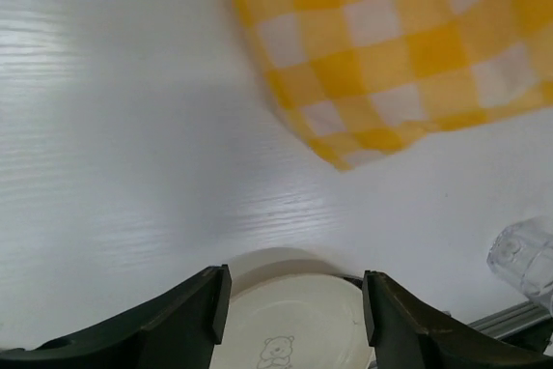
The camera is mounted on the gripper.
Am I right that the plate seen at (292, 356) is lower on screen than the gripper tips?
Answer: yes
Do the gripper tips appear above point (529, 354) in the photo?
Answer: yes
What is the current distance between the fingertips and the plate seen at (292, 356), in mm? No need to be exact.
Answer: around 241 millimeters
